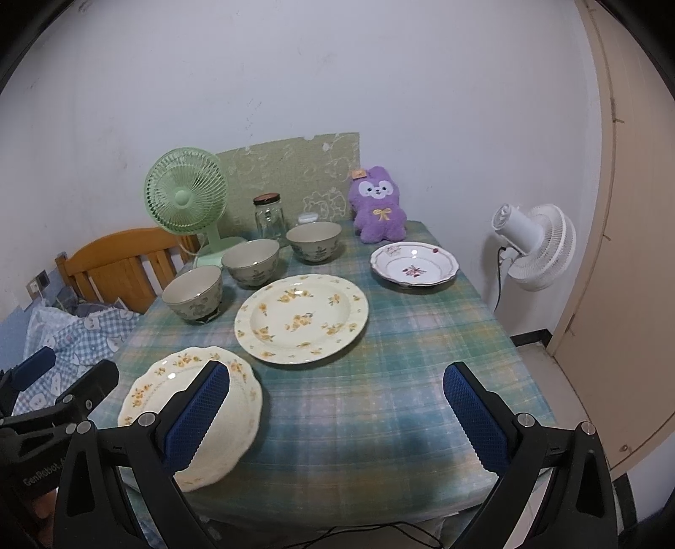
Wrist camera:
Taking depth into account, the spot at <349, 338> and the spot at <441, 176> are 62cm apart.
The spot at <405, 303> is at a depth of 43cm.
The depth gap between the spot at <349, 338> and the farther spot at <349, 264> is 23cm.
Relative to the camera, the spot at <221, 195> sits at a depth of 52cm.
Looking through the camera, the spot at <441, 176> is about 69cm away.
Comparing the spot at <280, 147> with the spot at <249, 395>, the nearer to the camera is the spot at <249, 395>.
